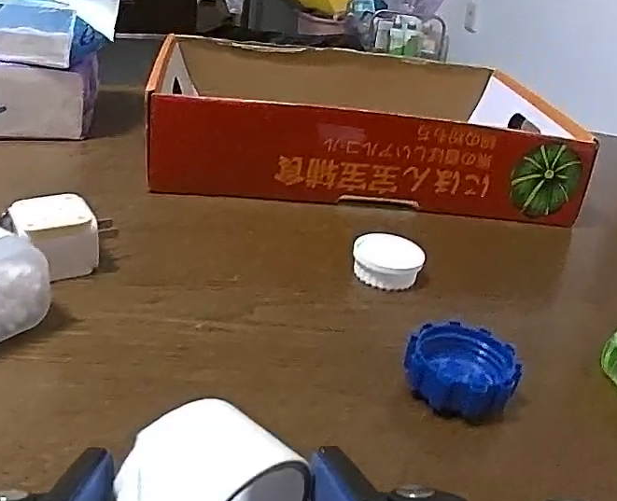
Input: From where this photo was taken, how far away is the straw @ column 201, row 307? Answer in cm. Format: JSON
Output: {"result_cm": null}
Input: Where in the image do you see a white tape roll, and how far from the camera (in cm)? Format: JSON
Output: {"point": [210, 496], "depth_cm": 12.7}
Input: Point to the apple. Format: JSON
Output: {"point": null}
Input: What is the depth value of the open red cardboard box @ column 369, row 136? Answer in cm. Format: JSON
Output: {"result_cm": 46.3}
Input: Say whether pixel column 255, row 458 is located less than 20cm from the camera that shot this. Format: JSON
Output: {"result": true}
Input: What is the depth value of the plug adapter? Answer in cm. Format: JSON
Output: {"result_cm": 34.1}
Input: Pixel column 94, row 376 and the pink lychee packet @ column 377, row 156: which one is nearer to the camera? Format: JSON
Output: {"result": null}
